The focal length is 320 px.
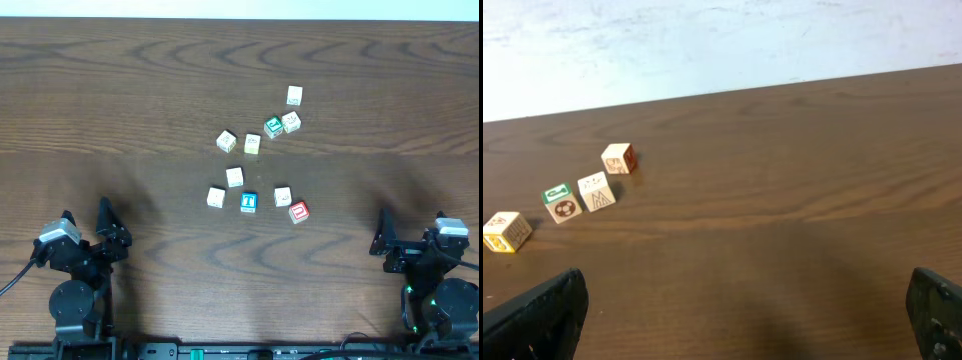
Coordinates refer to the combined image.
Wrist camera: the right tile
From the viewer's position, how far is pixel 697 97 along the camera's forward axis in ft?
1.918

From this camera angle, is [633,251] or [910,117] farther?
[910,117]

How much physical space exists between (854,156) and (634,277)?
280mm

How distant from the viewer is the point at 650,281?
29.1 cm

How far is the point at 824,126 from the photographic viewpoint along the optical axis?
445 mm

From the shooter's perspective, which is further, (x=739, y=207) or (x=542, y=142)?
(x=542, y=142)

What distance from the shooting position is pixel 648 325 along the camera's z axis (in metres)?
0.257

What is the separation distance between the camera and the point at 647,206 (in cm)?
37.2

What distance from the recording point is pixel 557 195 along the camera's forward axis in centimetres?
36.5

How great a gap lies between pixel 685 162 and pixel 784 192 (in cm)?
14.2

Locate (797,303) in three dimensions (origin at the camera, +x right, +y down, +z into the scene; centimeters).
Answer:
(5.8, 9.7, 25.0)

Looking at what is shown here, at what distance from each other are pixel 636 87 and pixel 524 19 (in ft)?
0.642

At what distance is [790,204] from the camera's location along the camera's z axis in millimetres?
336

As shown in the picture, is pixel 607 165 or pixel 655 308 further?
pixel 607 165

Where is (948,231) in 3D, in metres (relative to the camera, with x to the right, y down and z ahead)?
(0.202, 0.046, 0.277)

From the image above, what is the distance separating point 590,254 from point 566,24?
40.3 centimetres

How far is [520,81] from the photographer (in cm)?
59.1

